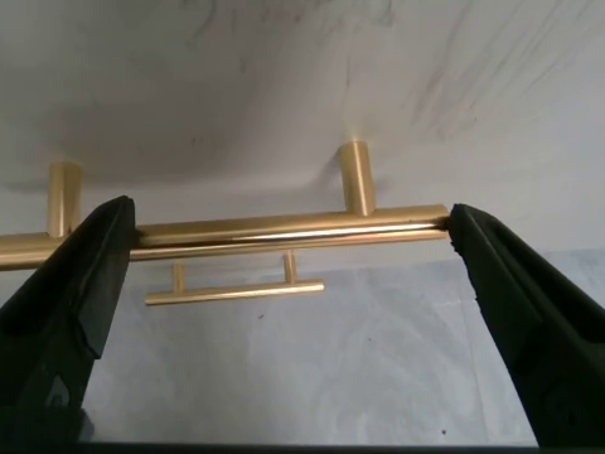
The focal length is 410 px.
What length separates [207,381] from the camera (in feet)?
1.613

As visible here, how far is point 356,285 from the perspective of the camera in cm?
53.6

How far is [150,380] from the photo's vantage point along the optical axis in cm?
48.4

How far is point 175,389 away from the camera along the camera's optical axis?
1.595 ft

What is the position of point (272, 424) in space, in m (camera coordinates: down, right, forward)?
(0.236, -0.036, 0.491)

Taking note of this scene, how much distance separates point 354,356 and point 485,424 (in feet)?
0.572

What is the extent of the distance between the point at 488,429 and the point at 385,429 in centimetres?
12.5

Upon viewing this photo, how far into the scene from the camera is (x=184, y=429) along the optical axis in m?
0.480

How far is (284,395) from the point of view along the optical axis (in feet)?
1.637

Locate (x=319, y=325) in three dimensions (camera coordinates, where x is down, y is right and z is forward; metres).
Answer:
(0.123, 0.020, 0.519)

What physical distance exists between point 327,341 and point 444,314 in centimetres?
15.4

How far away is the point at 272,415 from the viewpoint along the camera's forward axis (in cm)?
49.3

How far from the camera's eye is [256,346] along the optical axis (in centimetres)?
50.5

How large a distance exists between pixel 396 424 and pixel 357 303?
0.149m

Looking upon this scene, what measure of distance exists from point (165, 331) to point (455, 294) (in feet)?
1.213

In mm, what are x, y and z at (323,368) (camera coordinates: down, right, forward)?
(173, 24, 510)

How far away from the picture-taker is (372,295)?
53.5cm
